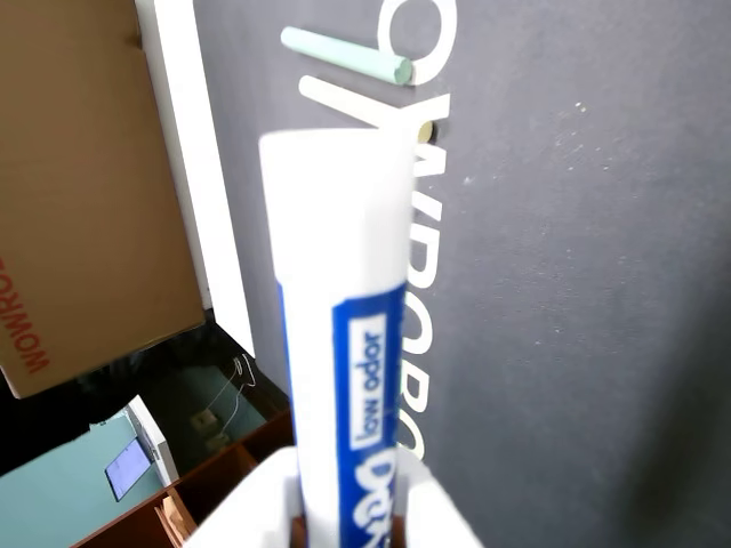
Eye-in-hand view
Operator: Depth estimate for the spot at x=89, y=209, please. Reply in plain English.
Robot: From where the picture was taken, the spot at x=89, y=209 is about 39.9 cm away.
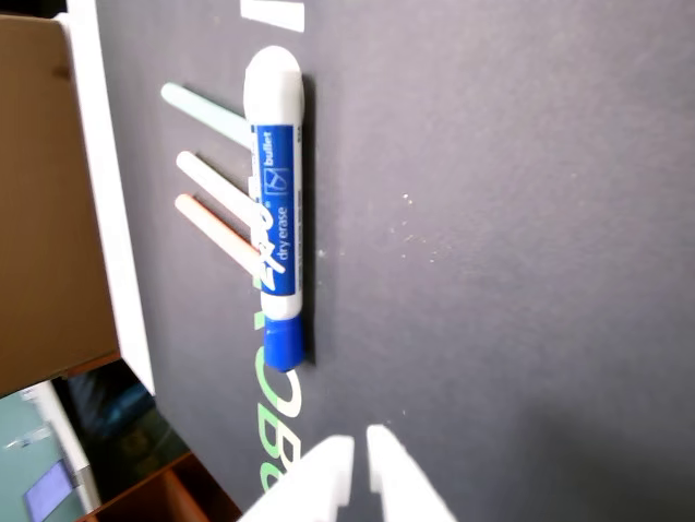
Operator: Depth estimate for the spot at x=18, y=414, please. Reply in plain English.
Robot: From where the picture was taken, the spot at x=18, y=414 is about 154.5 cm away.
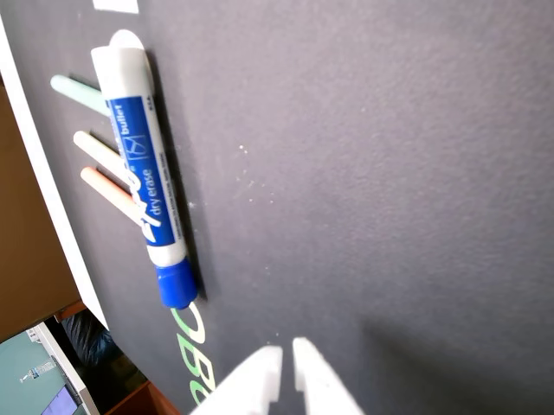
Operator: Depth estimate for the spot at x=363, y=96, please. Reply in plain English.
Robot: From where the picture was taken, the spot at x=363, y=96 is about 7.0 cm away.
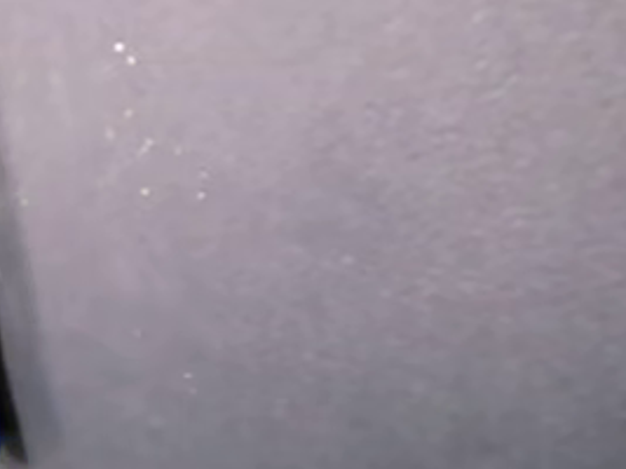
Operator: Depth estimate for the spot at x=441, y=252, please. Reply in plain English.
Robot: From where the picture was taken, the spot at x=441, y=252 is about 8.4 cm away.
